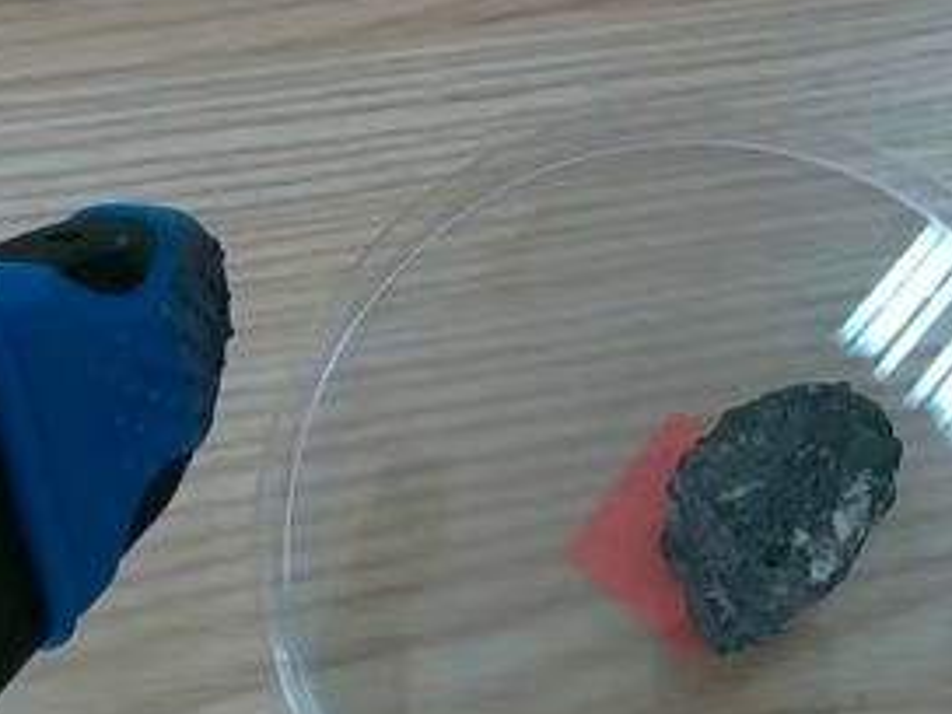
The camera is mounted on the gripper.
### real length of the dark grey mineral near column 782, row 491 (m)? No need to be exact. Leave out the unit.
0.03

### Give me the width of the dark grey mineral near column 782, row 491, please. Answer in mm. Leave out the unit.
21

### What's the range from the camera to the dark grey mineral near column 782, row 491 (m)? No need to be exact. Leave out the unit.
0.15

